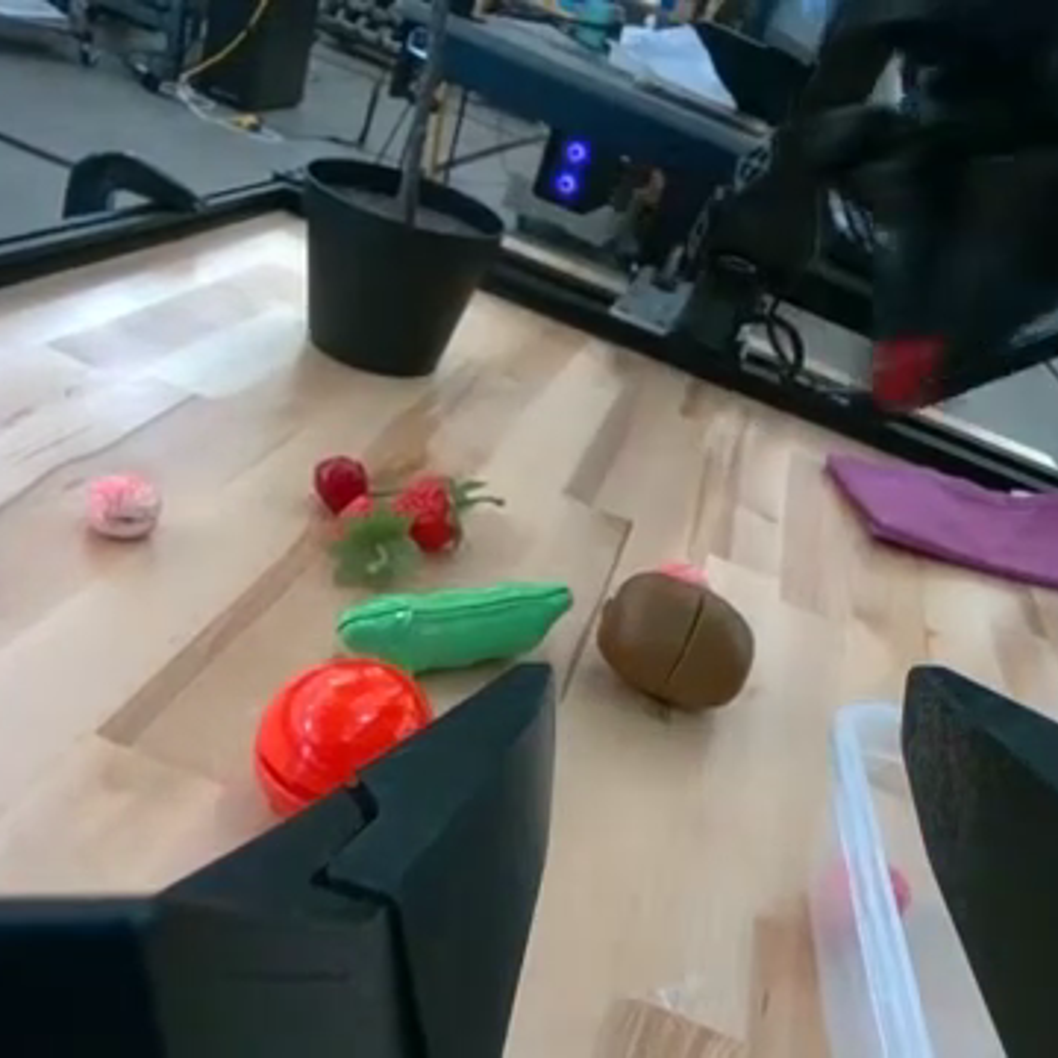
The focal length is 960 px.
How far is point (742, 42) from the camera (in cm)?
122.6
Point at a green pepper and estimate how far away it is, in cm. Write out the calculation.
Location: (465, 627)
Edge pixels: (342, 639), (556, 618)
Span in the image = sqrt((556 - 342)^2 + (639 - 618)^2) = 215 px
True span ≈ 8.5 cm
Depth = focal length * true span / span in the image = 960 * 8.5 / 215 = 38.0 cm
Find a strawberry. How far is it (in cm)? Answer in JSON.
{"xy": [339, 480], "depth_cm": 43.3}
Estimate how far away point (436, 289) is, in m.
0.554
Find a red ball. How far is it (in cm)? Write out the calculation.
Location: (348, 709)
Edge pixels: (260, 775), (402, 670)
Span in the image = sqrt((402 - 260)^2 + (775 - 670)^2) = 177 px
True span ≈ 5.2 cm
Depth = focal length * true span / span in the image = 960 * 5.2 / 177 = 28.2 cm
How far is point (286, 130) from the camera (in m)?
3.888
